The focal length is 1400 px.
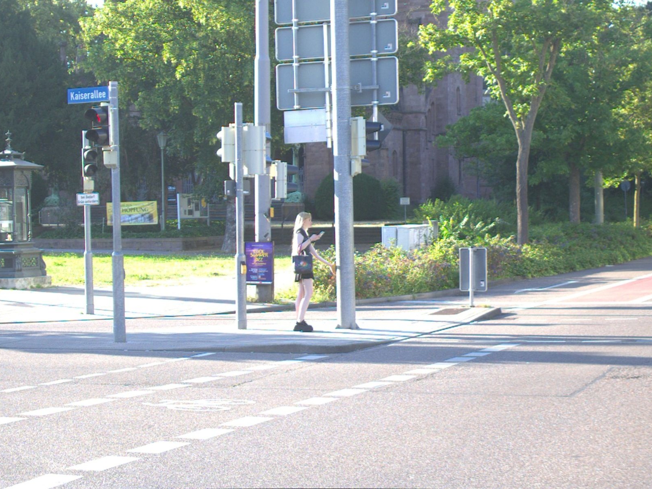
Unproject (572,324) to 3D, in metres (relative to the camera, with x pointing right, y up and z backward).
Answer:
(3.84, -1.24, -21.79)

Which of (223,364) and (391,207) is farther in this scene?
(391,207)

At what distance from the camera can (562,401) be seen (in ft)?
39.4

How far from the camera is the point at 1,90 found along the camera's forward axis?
62489 mm

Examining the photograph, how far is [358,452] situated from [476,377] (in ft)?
16.2

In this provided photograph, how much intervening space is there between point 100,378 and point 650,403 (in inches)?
224

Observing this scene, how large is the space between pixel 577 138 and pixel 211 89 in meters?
13.3

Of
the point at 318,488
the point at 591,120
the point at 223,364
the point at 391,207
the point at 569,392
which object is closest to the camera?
the point at 318,488

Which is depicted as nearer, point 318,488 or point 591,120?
point 318,488

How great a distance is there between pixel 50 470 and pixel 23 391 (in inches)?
183

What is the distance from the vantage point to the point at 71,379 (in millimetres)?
14200

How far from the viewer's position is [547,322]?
22.1 m

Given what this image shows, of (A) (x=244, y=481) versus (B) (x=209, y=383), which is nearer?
(A) (x=244, y=481)

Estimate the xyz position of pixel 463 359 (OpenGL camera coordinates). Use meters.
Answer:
(1.61, -1.33, -16.33)

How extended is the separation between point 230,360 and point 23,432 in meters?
6.16

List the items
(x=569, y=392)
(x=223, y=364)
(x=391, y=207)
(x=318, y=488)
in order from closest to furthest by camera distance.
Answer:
(x=318, y=488) → (x=569, y=392) → (x=223, y=364) → (x=391, y=207)

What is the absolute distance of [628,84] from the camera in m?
50.2

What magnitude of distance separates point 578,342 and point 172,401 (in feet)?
25.7

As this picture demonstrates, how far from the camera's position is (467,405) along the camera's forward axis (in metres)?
11.8

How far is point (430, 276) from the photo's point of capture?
105 feet

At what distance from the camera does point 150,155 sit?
204 feet

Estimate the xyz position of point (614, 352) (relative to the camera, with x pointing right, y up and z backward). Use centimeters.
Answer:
(347, -129, -1684)

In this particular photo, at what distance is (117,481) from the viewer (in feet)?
27.1
